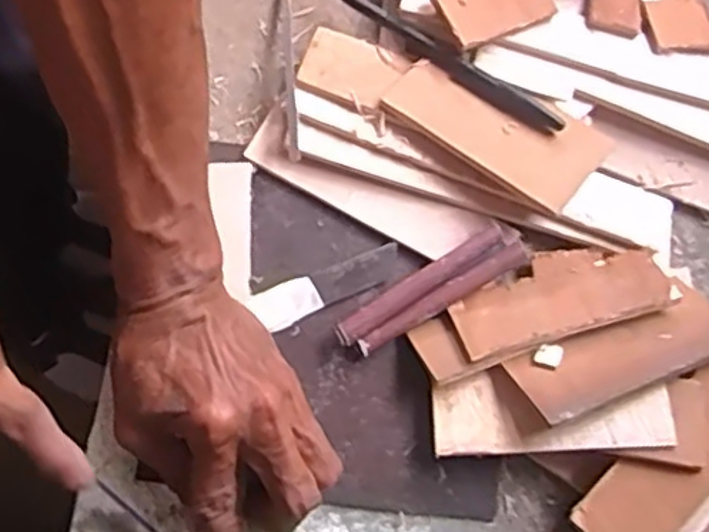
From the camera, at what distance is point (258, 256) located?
0.444m

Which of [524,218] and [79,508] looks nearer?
[79,508]

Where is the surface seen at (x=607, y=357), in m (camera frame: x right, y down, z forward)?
(0.123, 0.044, 0.422)

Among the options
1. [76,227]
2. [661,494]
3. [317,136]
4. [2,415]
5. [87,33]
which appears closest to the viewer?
[87,33]

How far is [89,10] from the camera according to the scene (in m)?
0.287

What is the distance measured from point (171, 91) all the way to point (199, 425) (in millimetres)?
141

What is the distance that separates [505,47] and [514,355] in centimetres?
17.3

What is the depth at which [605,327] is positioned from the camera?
0.433 m

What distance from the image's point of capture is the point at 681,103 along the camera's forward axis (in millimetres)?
483

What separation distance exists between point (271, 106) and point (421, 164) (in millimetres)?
95

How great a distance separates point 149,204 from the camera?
0.349 metres

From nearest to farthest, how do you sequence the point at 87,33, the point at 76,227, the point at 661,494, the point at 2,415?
1. the point at 87,33
2. the point at 2,415
3. the point at 661,494
4. the point at 76,227

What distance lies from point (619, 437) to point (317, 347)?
0.501 feet

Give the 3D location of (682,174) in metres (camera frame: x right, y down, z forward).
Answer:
(0.181, -0.051, 0.478)

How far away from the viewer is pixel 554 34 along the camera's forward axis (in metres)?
0.484

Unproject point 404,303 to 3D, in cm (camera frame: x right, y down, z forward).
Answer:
(2.5, 1.9, 43.3)

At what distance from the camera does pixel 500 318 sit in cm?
43.1

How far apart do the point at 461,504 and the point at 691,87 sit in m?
0.270

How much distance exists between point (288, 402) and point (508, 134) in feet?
0.612

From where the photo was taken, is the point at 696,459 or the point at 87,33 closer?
the point at 87,33

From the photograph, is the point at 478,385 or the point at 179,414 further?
the point at 478,385

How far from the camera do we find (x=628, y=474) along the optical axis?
0.409 m

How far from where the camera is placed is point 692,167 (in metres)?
0.479
